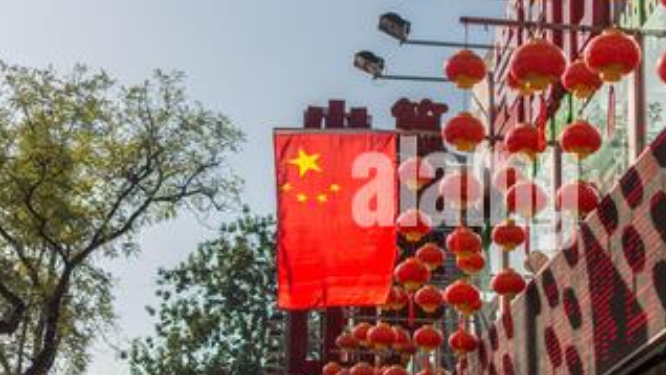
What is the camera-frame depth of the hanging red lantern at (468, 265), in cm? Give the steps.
Edges: (455, 263), (485, 263)
Actual size across the view ≈ 32.3 cm
Size in pixels = 485 - 455 = 30 px
Focal length ≈ 1350 px
Depth = focal length × actual size / size in pixels = 1350 × 32.3 / 30 = 1453.5 cm
